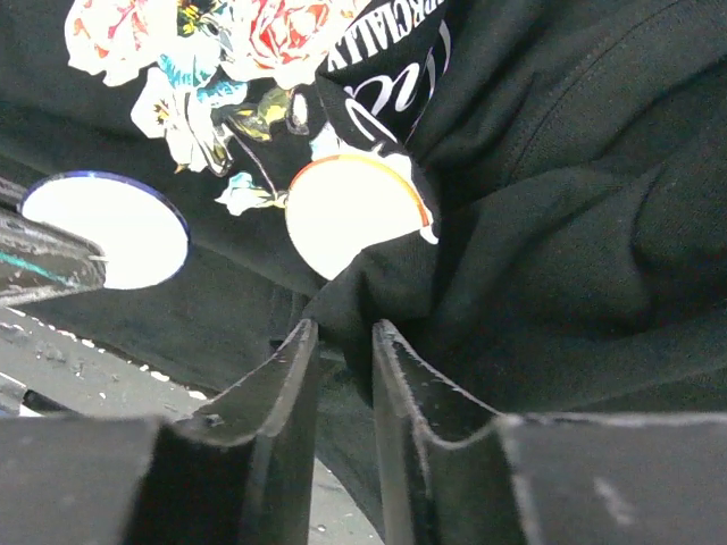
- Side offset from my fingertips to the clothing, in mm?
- Probably 73 millimetres right.
